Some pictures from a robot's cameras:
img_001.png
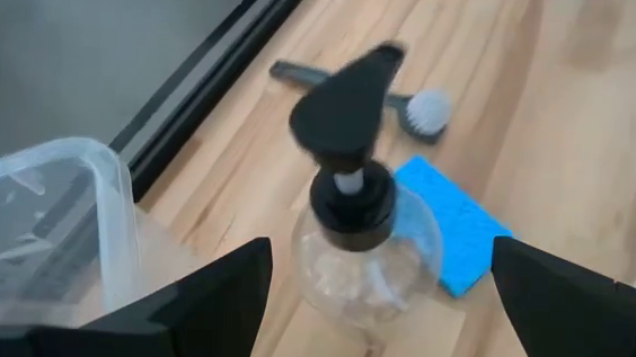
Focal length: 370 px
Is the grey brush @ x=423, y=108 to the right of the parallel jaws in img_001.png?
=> yep
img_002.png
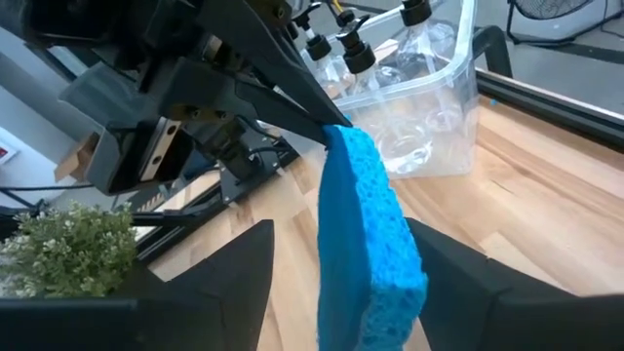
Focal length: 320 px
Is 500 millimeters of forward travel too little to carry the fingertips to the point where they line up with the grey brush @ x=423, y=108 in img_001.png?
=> nope
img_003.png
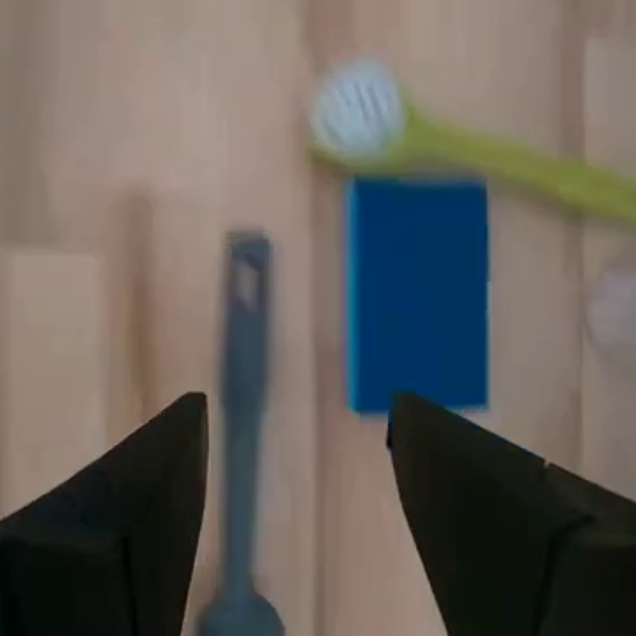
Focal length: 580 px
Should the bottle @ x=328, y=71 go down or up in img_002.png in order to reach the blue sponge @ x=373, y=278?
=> down
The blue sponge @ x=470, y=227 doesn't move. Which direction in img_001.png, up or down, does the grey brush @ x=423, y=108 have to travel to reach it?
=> down
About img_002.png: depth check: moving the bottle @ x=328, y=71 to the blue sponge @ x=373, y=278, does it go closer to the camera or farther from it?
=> closer
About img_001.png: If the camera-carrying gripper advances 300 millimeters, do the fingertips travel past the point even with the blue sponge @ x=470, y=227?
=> yep
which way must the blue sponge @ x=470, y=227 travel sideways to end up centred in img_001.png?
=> left
